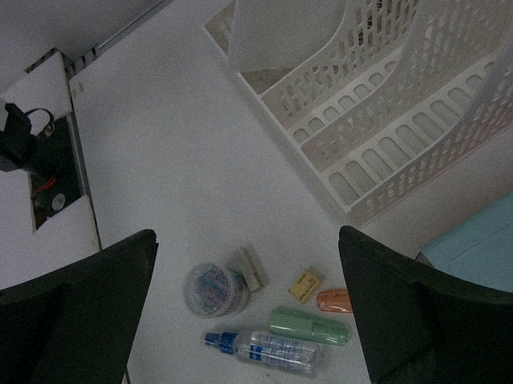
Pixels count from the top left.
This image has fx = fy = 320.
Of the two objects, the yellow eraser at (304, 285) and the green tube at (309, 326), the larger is the green tube.
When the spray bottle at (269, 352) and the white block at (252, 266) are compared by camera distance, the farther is the white block.
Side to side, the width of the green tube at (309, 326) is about 0.03 m.
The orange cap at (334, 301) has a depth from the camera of 0.33 m.
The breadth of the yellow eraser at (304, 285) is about 0.02 m.
